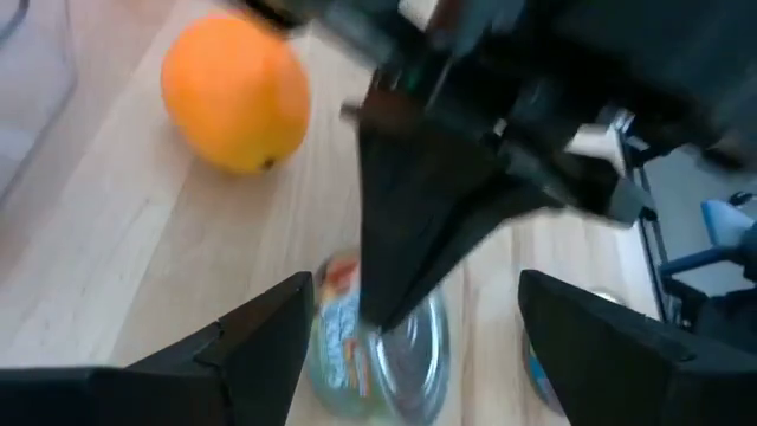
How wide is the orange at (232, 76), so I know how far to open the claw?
0.064 m
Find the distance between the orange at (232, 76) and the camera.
0.169 m
